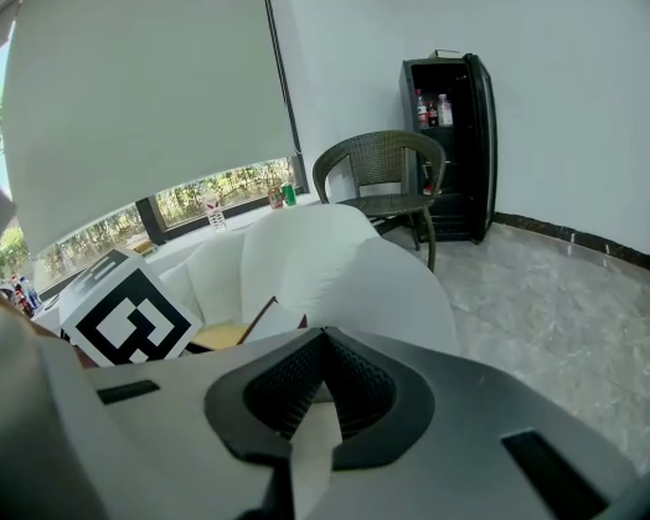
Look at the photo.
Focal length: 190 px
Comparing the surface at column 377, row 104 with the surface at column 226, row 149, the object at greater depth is the surface at column 377, row 104.
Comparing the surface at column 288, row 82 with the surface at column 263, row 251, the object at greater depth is the surface at column 288, row 82.
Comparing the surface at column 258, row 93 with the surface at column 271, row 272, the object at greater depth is the surface at column 258, row 93.
